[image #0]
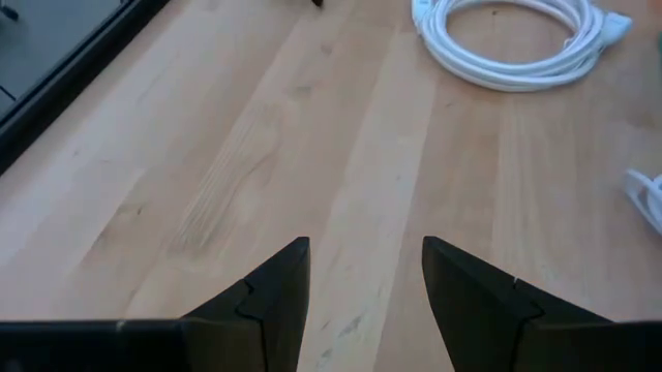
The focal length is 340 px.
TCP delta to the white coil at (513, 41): 0.138 meters right, 0.077 meters up, 0.204 meters forward
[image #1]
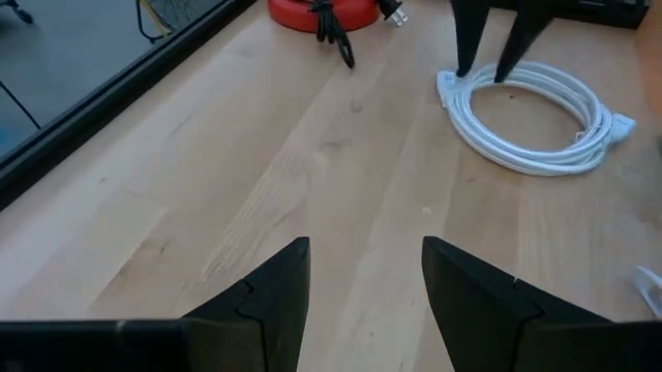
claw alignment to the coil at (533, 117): 0.172 meters right, 0.014 meters up
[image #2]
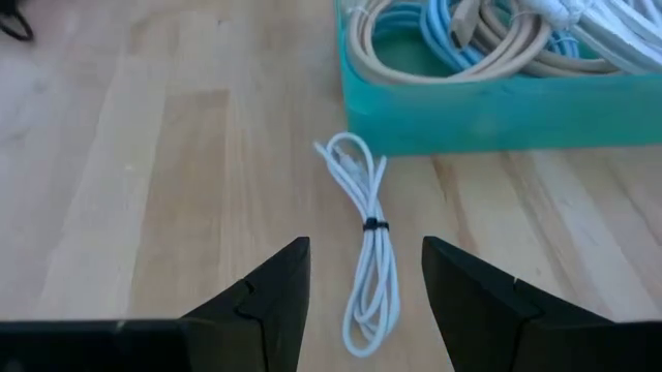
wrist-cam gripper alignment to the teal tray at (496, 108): 0.088 meters right, 0.032 meters up
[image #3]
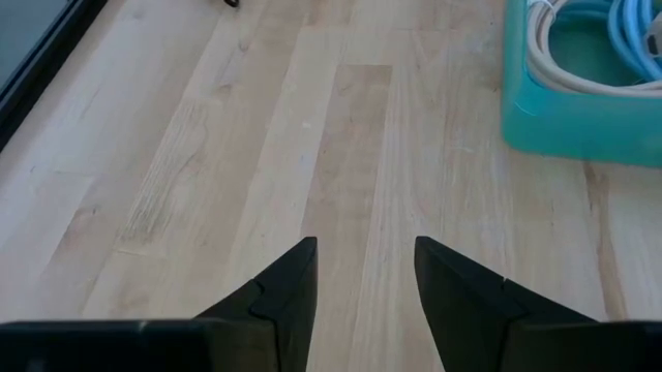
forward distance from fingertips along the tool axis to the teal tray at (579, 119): 0.106 meters
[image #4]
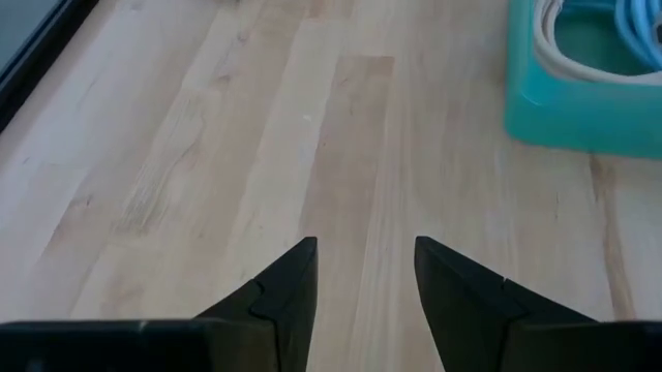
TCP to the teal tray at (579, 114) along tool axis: 0.107 meters
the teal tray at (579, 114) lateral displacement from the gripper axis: 0.137 meters right
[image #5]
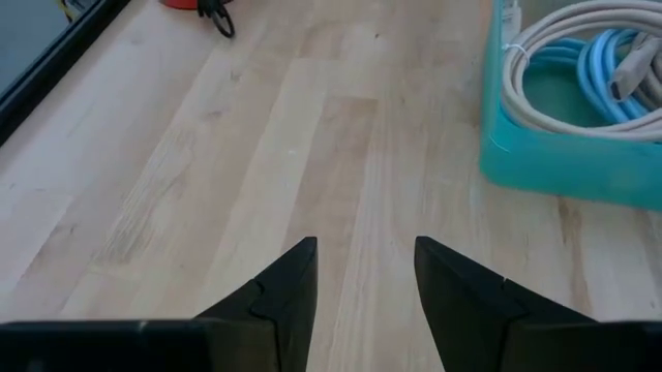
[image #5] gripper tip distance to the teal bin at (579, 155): 0.175 meters
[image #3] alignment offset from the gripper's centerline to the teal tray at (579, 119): 0.138 meters right, 0.027 meters up
